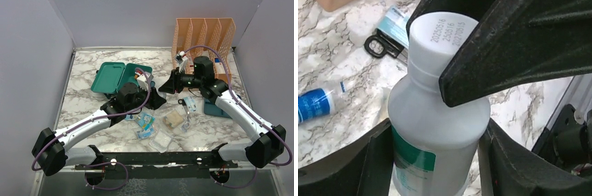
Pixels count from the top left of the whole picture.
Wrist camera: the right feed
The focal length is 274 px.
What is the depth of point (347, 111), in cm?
33.6
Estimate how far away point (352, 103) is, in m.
0.342
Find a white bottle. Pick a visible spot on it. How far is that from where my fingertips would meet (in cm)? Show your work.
Where the fingertips would meet: pixel (436, 123), depth ≈ 14.9 cm
White bottle: pixel (433, 120), depth ≈ 10.5 cm
Ahead = object depth - fingertip depth = 10.5 - 14.9 = -4.4 cm
Right of the fingertips ≈ 0.1 cm
Down from the fingertips ≈ -0.6 cm
Total distance = √(ahead² + right² + down²) = √((-4.4)² + 0.1² + (-0.6)²) = 4.4 cm
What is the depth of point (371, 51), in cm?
37.5
